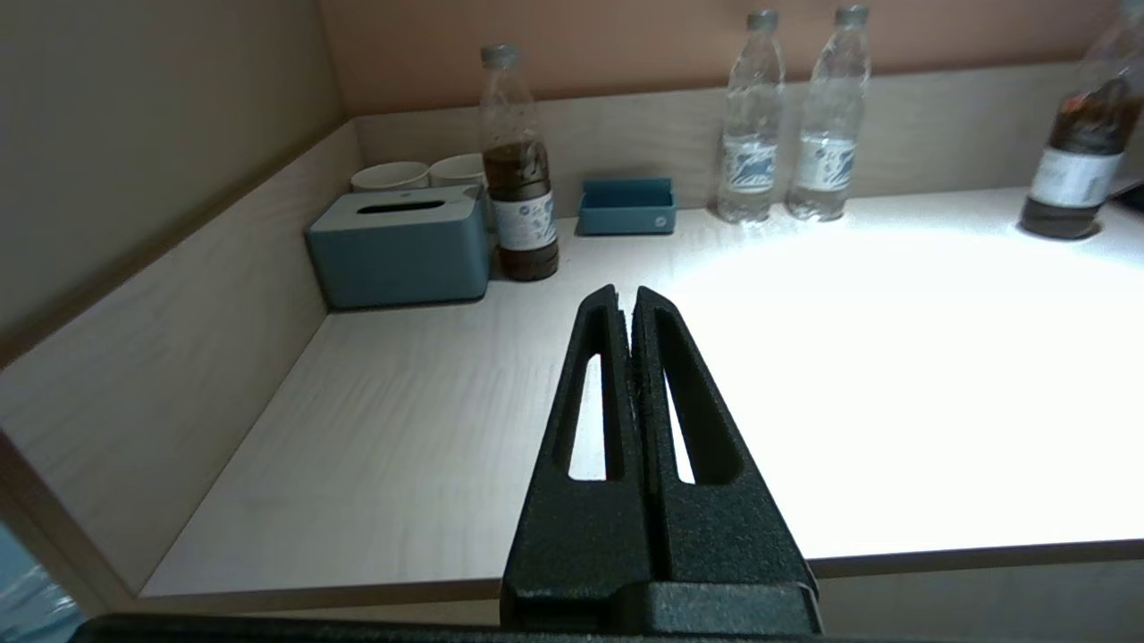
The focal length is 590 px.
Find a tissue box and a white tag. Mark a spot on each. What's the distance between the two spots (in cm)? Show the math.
Tissue box: at (399, 244), depth ≈ 55.0 cm
White tag: at (1074, 175), depth ≈ 58.5 cm
Gap across the image ≈ 67.2 cm
Depth gap = 58.5 - 55.0 = 3.5 cm
Distance = √(gap across the image² + depth gap²) = √(67.2² + 3.5²) = 67.3 cm
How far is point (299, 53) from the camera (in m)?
0.592
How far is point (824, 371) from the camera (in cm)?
45.8
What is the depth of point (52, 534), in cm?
28.8
